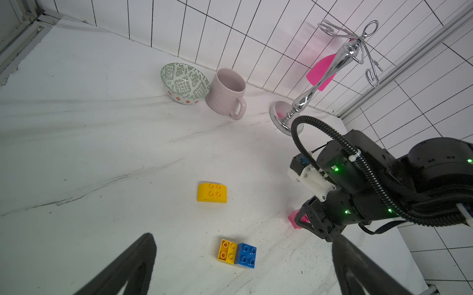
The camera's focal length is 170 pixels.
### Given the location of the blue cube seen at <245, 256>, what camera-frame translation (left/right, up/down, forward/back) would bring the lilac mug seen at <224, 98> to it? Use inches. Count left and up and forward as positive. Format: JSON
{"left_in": -2.2, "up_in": -11.9, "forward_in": -6.1}

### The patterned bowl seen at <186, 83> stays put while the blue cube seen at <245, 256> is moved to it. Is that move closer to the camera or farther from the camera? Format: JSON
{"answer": "farther"}

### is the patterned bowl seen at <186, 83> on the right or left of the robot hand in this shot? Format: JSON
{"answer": "left"}

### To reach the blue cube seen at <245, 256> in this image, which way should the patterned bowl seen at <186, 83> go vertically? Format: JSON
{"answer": "down"}

